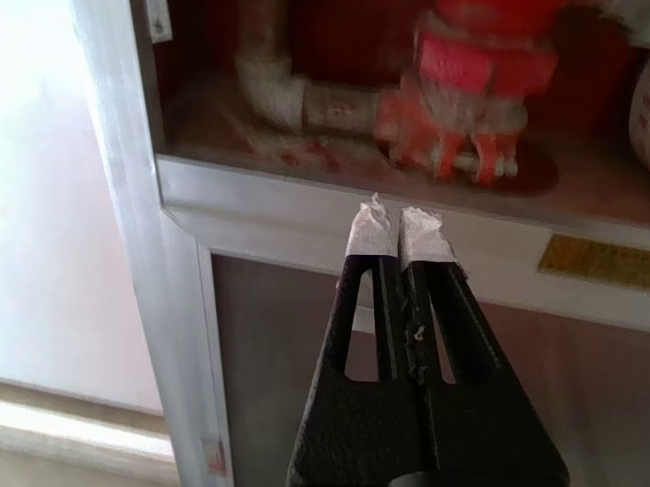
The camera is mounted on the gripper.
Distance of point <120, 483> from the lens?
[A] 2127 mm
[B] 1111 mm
B
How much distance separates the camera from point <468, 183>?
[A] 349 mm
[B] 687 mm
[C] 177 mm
A
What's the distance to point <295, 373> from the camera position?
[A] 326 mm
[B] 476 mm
B
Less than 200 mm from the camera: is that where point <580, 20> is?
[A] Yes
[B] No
B
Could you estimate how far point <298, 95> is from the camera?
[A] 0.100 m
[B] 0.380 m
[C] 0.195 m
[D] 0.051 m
B
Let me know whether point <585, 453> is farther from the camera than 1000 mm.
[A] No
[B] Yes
A
